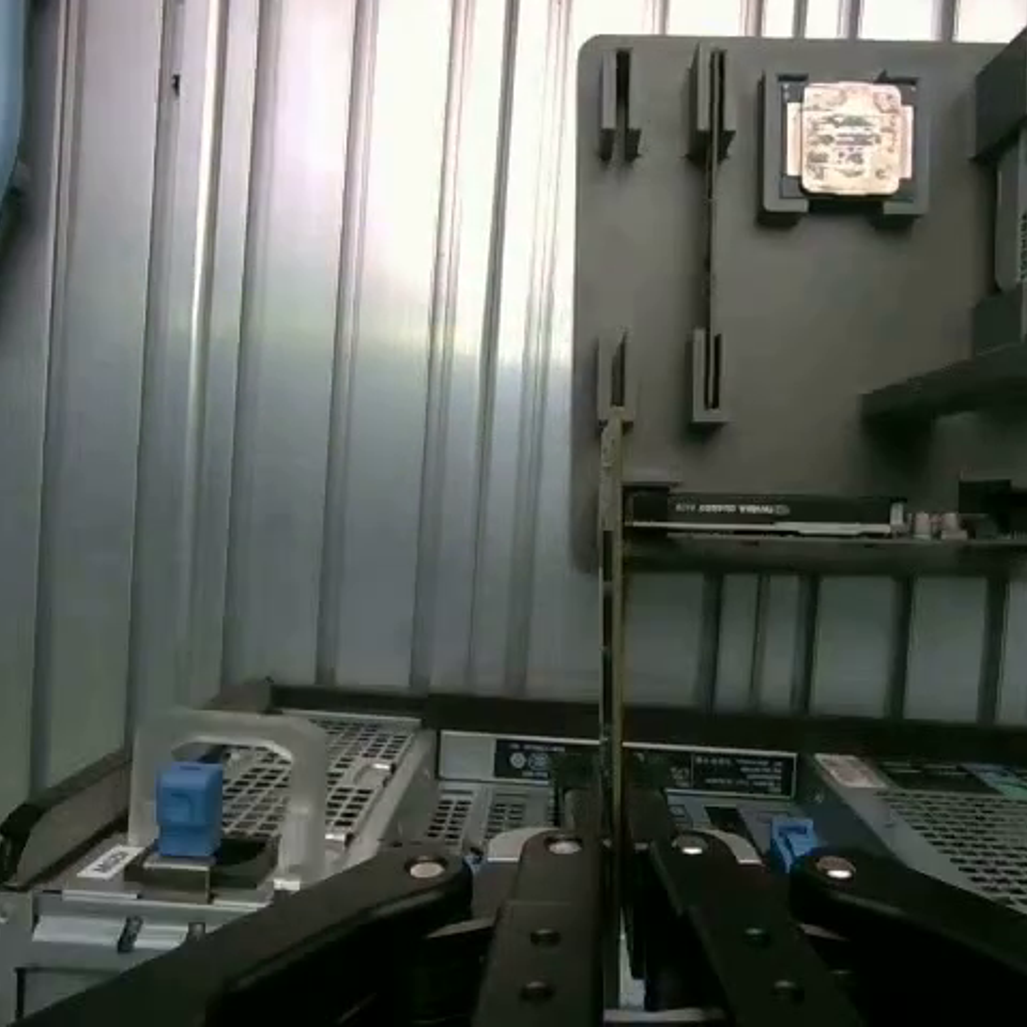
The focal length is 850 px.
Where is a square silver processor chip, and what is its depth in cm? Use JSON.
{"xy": [848, 133], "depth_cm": 32.5}
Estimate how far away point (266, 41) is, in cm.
34.5
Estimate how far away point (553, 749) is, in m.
0.34
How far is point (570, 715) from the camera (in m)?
0.34
